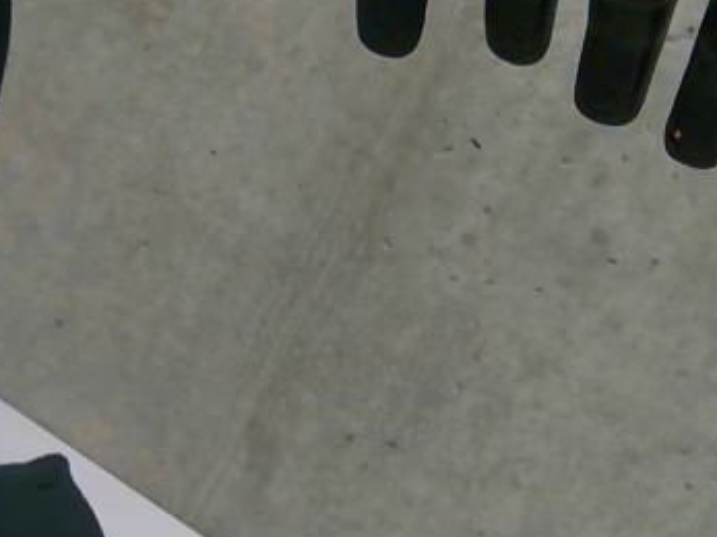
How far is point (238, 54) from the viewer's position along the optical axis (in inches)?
29.61

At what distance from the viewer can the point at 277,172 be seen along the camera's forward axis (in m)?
0.736

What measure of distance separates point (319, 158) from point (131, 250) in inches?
7.98

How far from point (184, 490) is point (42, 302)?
0.768 feet

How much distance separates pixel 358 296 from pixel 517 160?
0.175 metres

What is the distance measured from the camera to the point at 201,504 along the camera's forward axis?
2.426 ft

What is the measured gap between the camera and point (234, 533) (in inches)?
28.71

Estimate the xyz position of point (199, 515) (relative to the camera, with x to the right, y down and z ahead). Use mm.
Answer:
(-148, 230, 740)

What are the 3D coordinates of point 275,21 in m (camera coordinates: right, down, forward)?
(-0.073, -0.217, 0.744)

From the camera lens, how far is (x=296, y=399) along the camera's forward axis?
28.33 inches

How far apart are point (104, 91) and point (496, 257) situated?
40.5 cm

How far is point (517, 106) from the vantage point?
679 mm

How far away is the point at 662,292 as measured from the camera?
639 millimetres

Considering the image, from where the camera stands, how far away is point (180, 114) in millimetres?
766

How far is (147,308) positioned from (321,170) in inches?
8.28

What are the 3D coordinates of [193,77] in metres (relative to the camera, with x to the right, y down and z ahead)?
(-0.151, -0.174, 0.764)

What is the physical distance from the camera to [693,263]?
634mm

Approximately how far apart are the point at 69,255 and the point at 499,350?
42.2cm
